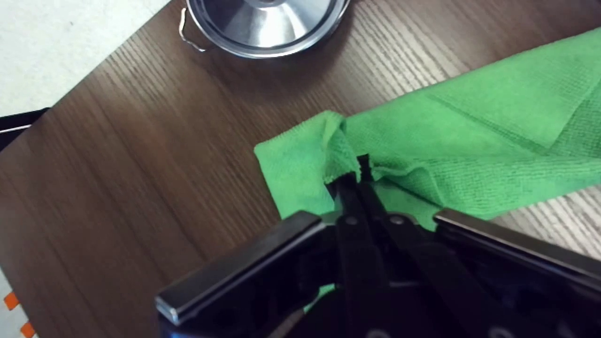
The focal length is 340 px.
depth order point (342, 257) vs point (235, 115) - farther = point (235, 115)
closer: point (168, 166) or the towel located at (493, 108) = towel located at (493, 108)
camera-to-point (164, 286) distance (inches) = 9.9
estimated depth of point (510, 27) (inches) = 8.7
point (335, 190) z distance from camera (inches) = 6.7
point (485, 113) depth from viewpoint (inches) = 8.1
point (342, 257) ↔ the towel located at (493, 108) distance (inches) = 6.2
